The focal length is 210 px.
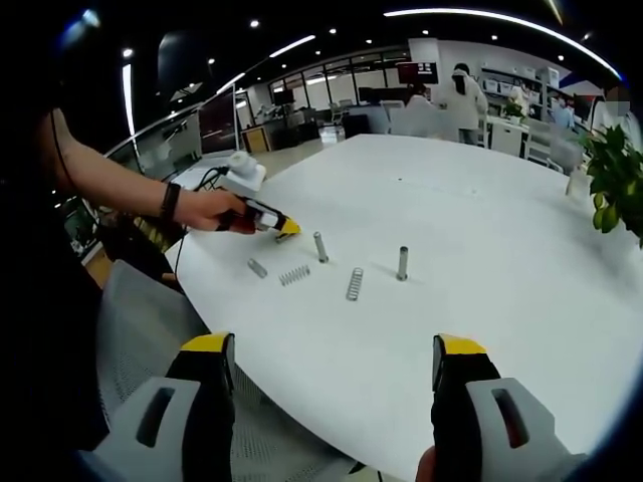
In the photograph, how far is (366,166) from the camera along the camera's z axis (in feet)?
2.296

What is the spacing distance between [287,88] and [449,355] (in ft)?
22.176

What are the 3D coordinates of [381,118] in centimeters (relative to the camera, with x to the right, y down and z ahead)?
(107.7, -263.1, 377.1)

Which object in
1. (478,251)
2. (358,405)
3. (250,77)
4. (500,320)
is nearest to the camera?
(358,405)

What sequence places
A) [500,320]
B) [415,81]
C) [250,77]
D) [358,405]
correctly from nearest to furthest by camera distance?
[358,405]
[500,320]
[415,81]
[250,77]

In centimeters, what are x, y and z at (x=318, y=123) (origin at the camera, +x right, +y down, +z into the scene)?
(-27.5, -324.0, 496.1)

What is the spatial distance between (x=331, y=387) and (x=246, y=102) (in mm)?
6675

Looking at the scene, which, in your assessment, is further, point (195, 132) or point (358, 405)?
point (195, 132)

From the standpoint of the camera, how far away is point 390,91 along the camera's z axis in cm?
414.9

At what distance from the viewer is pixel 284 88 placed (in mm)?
4855

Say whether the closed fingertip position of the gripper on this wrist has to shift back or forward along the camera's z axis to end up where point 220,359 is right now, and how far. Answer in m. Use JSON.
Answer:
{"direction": "back", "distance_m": 0.048}

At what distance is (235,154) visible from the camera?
312 millimetres

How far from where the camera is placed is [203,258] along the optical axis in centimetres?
44.8

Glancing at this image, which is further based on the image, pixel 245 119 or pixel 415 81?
pixel 245 119

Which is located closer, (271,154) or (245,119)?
(271,154)

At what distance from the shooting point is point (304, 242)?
16.57 inches

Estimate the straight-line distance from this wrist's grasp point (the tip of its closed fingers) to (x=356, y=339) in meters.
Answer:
0.137

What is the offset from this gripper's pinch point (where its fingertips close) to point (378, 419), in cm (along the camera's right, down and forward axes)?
(4.7, 12.0, 3.8)

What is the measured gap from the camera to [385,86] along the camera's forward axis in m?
4.381

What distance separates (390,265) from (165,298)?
0.420m

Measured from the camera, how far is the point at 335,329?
263 mm

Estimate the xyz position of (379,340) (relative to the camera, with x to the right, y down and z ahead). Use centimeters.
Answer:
(6.1, 11.8, 23.9)

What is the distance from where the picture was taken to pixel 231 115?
20.45 inches

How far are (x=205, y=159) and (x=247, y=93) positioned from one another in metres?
5.908

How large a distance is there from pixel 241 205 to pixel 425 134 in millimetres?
1226

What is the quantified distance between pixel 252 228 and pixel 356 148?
72.8 centimetres

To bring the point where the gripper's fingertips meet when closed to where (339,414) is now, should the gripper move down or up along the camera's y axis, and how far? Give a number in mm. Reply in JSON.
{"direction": "down", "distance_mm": 120}
